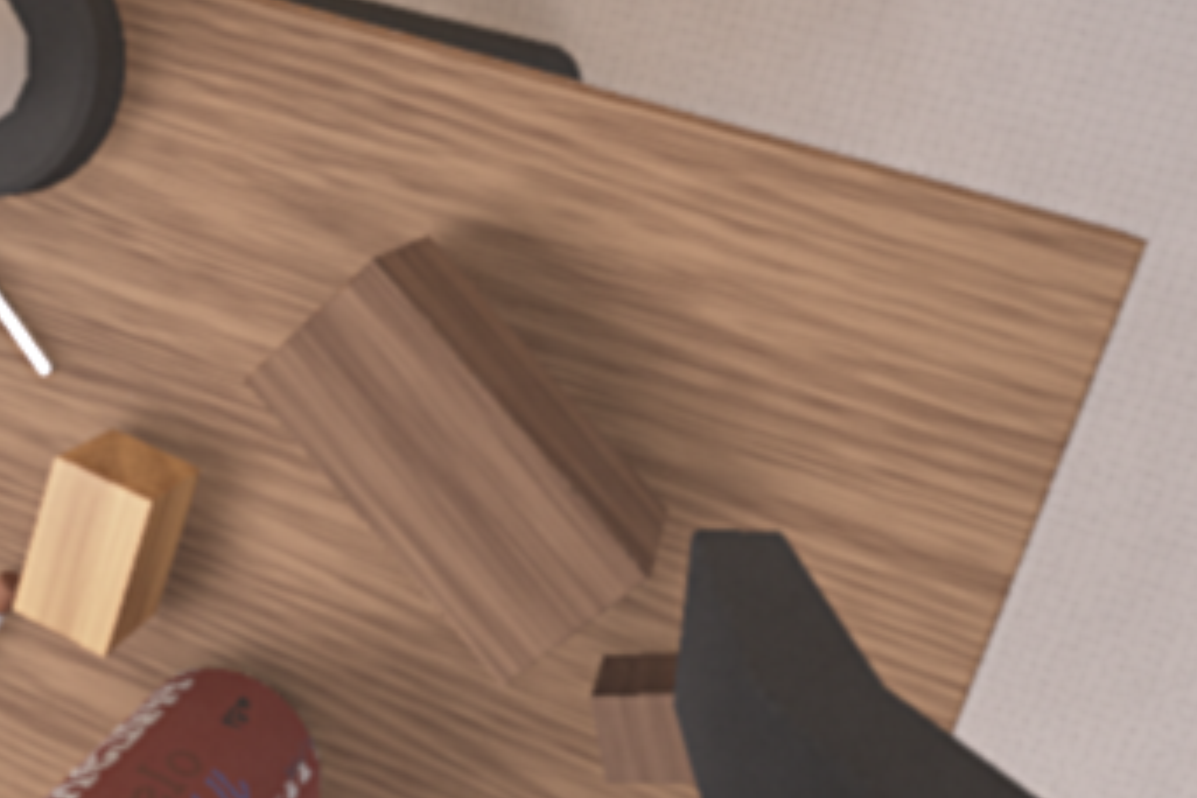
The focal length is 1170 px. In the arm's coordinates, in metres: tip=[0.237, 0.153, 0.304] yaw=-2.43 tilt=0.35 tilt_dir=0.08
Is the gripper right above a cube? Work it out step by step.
Cube: at (638, 719)
Where the gripper would land: (612, 275)
Error right in the image ≈ 0.015 m
Error up in the image ≈ -0.117 m
Image right, in the arm's axes = (cos(yaw), sin(yaw)) = (cos(-2.43), sin(-2.43)) = (-0.757, -0.653)
Image up, in the arm's axes = (-sin(yaw), cos(yaw)) = (0.653, -0.757)
Move = error right · image right + error up · image up = 0.015 · (-0.757, -0.653) + (-0.117) · (0.653, -0.757) = (-0.088, 0.079) m
New position = tip + move = (0.237, 0.153) + (-0.088, 0.079) = (0.149, 0.232) m
Length of the move = √((-0.088)² + 0.079²) = 0.118 m
Lined up (within 0.02 m)? 0.118 ≥ 0.02, so no
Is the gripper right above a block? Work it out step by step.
Block: at (463, 456)
Where the gripper would land: (612, 275)
Error right in the image ≈ -0.030 m
Error up in the image ≈ -0.040 m
Image right, in the arm's axes = (cos(yaw), sin(yaw)) = (cos(-2.43), sin(-2.43)) = (-0.757, -0.653)
Image up, in the arm's axes = (-sin(yaw), cos(yaw)) = (0.653, -0.757)
Move = error right · image right + error up · image up = -0.030 · (-0.757, -0.653) + (-0.040) · (0.653, -0.757) = (-0.003, 0.050) m
New position = tip + move = (0.237, 0.153) + (-0.003, 0.050) = (0.234, 0.203) m
Length of the move = √((-0.003)² + 0.050²) = 0.050 m
Lined up (within 0.02 m)? 0.050 ≥ 0.02, so no
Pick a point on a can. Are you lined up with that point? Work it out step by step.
Can: at (176, 796)
Where the gripper would land: (612, 275)
Error right in the image ≈ -0.103 m
Error up in the image ≈ -0.140 m
Image right, in the arm's axes = (cos(yaw), sin(yaw)) = (cos(-2.43), sin(-2.43)) = (-0.757, -0.653)
Image up, in the arm's axes = (-sin(yaw), cos(yaw)) = (0.653, -0.757)
Move = error right · image right + error up · image up = -0.103 · (-0.757, -0.653) + (-0.140) · (0.653, -0.757) = (-0.013, 0.173) m
New position = tip + move = (0.237, 0.153) + (-0.013, 0.173) = (0.224, 0.326) m
Length of the move = √((-0.013)² + 0.173²) = 0.173 m
Lined up (within 0.02 m)? 0.173 ≥ 0.02, so no
